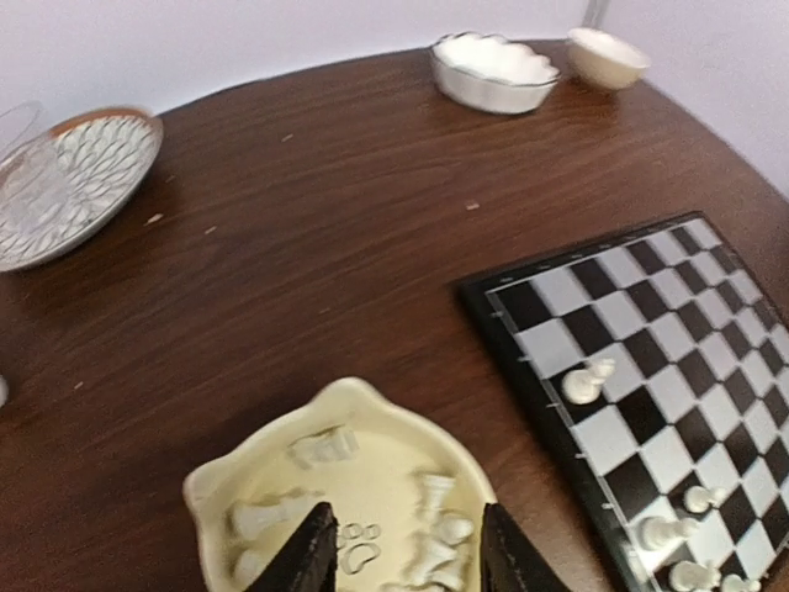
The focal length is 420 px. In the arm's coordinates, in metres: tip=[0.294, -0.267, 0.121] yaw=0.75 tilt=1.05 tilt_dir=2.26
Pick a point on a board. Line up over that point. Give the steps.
Board: pixel (658, 296)
Spot straight below the gripper: (387, 544)
Error right in the picture ≈ 0.191 m
Error up in the picture ≈ 0.151 m
Picture right, in the arm's axes = (cos(yaw), sin(yaw)) = (cos(0.75), sin(0.75)) = (0.732, 0.682)
Picture up, in the arm's axes = (-sin(yaw), cos(yaw)) = (-0.682, 0.732)
Move = error right × picture right + error up × picture up = 0.191 × (0.732, 0.682) + 0.151 × (-0.682, 0.732) = (0.037, 0.241) m
Target = tip + move = (0.294, -0.267) + (0.037, 0.241) = (0.331, -0.026) m
Distance to move = √(0.037² + 0.241²) = 0.244 m
Lined up already (within 0.02 m)? 0.244 ≥ 0.02, so no
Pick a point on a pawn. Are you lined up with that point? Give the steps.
Pawn: pixel (699, 498)
Spot straight below the gripper: (387, 544)
Error right in the picture ≈ 0.177 m
Error up in the picture ≈ 0.006 m
Picture right, in the arm's axes = (cos(yaw), sin(yaw)) = (cos(0.75), sin(0.75)) = (0.732, 0.682)
Picture up, in the arm's axes = (-sin(yaw), cos(yaw)) = (-0.682, 0.732)
Move = error right × picture right + error up × picture up = 0.177 × (0.732, 0.682) + 0.006 × (-0.682, 0.732) = (0.125, 0.125) m
Target = tip + move = (0.294, -0.267) + (0.125, 0.125) = (0.419, -0.142) m
Distance to move = √(0.125² + 0.125²) = 0.177 m
Lined up (within 0.02 m)? 0.177 ≥ 0.02, so no
